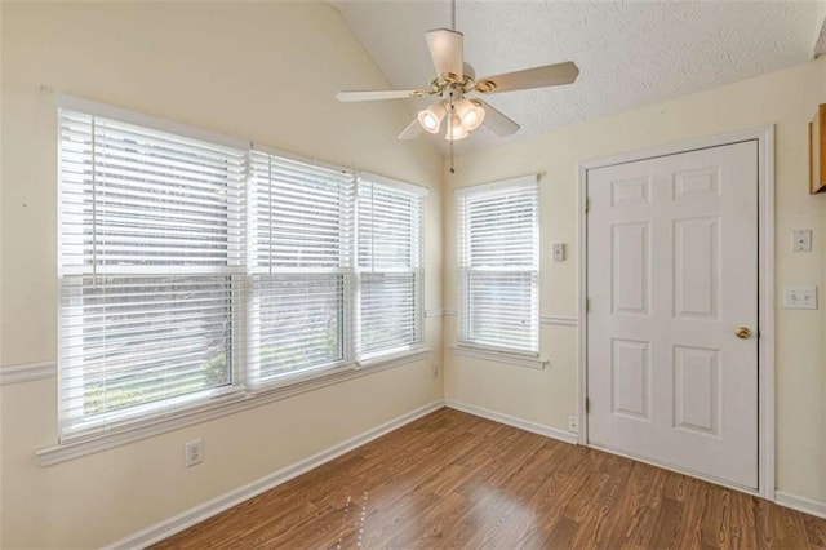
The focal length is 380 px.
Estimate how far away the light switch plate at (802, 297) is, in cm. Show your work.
Edge pixels: (783, 297), (817, 297)
Physical span ≈ 19.0 cm
Span in pixels = 817 − 783 = 34 px
Distance from the camera = focal length × physical span ÷ span in pixels = 380 × 19.0 ÷ 34 = 212.4 cm
